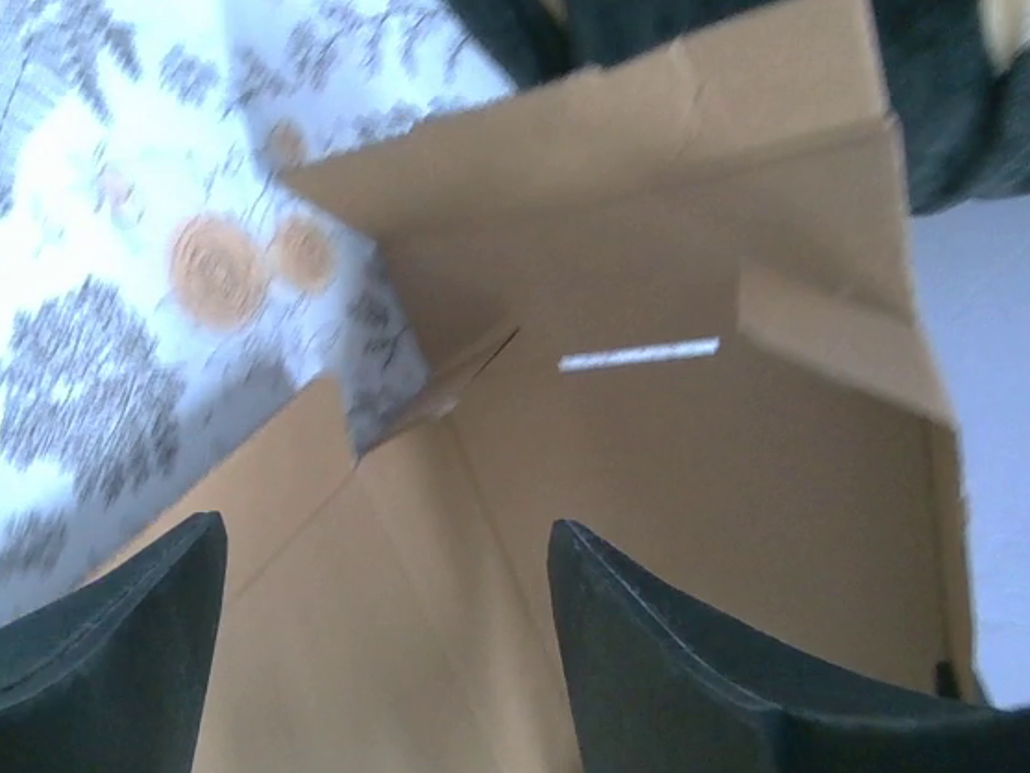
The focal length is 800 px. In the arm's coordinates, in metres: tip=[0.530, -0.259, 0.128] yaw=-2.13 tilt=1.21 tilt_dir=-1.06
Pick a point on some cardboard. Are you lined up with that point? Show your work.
Cardboard: at (649, 213)
Where the gripper would land if lowered straight down: (67, 519)
Gap right in the image ≈ 0.114 m
Gap up in the image ≈ 0.093 m
Image right, in the arm's axes = (cos(yaw), sin(yaw)) = (cos(-2.13), sin(-2.13)) = (-0.531, -0.848)
Image up, in the arm's axes = (-sin(yaw), cos(yaw)) = (0.848, -0.531)
Move = gap right × image right + gap up × image up = 0.114 × (-0.531, -0.848) + 0.093 × (0.848, -0.531) = (0.018, -0.146) m
Goal = tip + move = (0.530, -0.259) + (0.018, -0.146) = (0.548, -0.405) m
Distance to move = √(0.018² + (-0.146)²) = 0.147 m
Lined up (within 0.02 m)? 0.147 ≥ 0.02, so no
